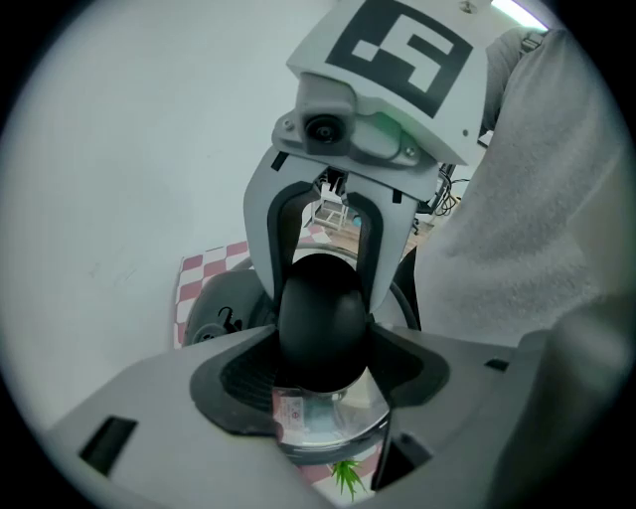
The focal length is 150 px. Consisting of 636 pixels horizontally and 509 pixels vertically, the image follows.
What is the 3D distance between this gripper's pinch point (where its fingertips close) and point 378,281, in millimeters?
48

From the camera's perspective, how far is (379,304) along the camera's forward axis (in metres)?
0.115

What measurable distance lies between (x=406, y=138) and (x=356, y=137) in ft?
0.110

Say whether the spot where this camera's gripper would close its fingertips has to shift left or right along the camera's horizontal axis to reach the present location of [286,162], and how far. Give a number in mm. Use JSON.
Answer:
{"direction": "left", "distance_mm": 30}

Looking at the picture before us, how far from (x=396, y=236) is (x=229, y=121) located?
0.728 meters

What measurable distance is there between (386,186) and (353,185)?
23mm

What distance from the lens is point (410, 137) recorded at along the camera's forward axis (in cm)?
7.2

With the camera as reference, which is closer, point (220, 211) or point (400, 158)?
point (400, 158)

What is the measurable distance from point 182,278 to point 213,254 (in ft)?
0.471

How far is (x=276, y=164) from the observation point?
0.097 m

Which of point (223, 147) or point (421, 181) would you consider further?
point (223, 147)

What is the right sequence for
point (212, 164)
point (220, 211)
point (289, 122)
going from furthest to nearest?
1. point (220, 211)
2. point (212, 164)
3. point (289, 122)

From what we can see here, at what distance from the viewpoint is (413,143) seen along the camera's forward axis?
74mm

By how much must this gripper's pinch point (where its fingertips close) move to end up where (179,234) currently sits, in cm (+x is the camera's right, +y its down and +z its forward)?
(-51.2, -11.4, 31.7)

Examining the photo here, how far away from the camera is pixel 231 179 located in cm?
57.7

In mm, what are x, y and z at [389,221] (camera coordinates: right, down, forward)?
(50, -21, 99)

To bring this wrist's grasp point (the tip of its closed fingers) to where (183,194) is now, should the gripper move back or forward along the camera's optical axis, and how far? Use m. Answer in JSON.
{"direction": "forward", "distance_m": 0.285}

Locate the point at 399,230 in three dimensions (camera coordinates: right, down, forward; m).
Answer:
(0.058, -0.015, 0.100)

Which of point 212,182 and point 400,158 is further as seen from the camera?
point 212,182

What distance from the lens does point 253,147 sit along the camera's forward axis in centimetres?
62.4

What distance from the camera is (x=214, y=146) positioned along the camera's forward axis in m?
0.430

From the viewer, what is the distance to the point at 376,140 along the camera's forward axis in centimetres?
7.4

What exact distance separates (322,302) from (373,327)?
0.035 meters

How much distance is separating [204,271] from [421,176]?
1.952 ft

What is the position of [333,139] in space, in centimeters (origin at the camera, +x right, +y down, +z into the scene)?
(0.8, -6.2, 7.2)

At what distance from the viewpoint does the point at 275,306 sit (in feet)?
0.403

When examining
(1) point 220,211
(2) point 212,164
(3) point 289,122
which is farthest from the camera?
(1) point 220,211
